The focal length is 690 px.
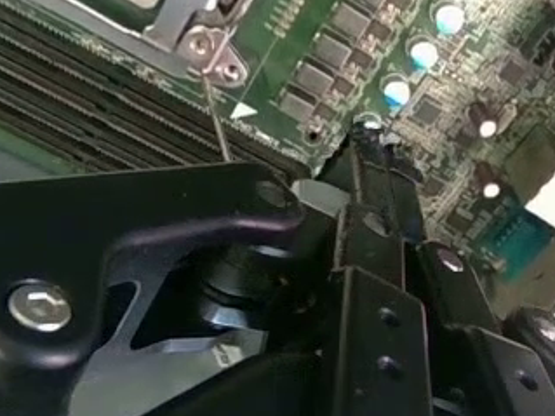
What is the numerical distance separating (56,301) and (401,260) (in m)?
0.059

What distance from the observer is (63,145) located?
227 mm

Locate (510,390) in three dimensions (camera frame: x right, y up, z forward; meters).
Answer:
(0.030, -0.023, 0.086)

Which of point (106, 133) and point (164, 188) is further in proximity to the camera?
point (106, 133)

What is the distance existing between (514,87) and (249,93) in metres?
0.081

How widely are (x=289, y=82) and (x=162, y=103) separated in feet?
0.132

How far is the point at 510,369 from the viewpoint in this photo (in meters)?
0.091

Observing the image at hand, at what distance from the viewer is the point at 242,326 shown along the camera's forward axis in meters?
0.109

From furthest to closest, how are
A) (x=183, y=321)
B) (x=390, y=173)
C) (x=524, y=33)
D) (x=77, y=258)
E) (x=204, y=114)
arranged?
(x=204, y=114) → (x=524, y=33) → (x=390, y=173) → (x=183, y=321) → (x=77, y=258)

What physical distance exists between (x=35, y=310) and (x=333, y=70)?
0.497ft

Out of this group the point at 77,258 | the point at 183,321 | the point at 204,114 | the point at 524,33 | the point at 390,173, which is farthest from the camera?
the point at 204,114

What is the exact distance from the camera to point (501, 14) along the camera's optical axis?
196mm

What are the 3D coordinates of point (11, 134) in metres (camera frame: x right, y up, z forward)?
(-0.085, 0.023, 0.227)

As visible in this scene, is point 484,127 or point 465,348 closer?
point 465,348

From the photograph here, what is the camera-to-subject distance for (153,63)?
212 millimetres

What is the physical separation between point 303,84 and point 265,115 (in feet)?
0.063

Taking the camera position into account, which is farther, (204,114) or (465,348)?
(204,114)

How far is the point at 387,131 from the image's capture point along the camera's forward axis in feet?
0.714

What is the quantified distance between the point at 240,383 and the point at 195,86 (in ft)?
0.491

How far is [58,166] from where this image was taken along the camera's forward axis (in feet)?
0.761

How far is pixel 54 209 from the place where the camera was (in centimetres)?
8.5

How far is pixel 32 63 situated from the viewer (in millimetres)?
213

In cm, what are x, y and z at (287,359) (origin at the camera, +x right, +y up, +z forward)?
(0.1, -1.9, 8.5)
